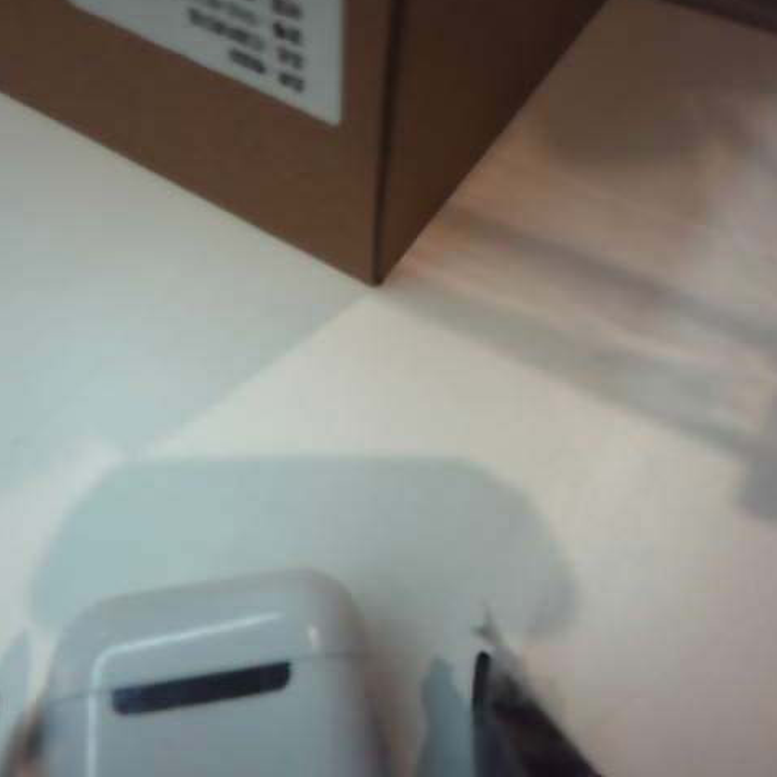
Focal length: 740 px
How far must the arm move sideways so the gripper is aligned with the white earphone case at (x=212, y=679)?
Probably 4 millimetres to the left.

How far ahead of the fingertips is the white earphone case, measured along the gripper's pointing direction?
About 13 millimetres, forward only.

